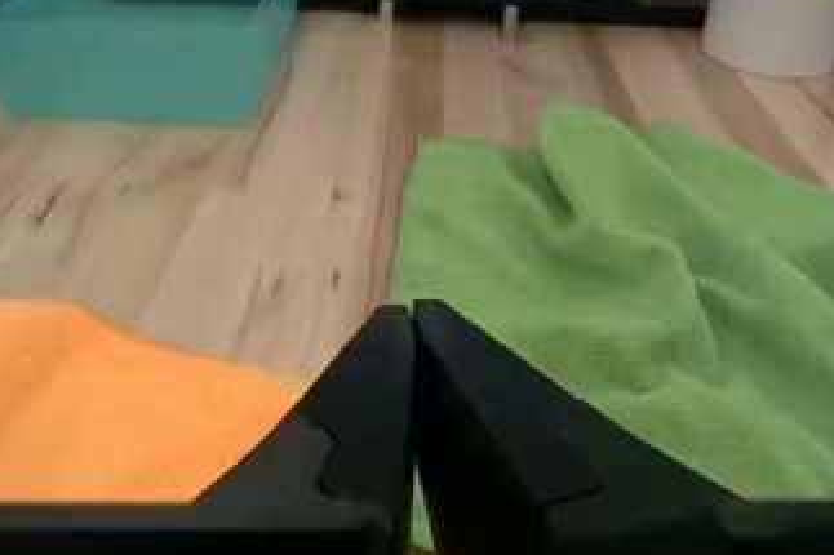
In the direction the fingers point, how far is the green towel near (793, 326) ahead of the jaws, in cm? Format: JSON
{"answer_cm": 20.1}

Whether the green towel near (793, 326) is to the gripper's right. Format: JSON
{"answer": true}

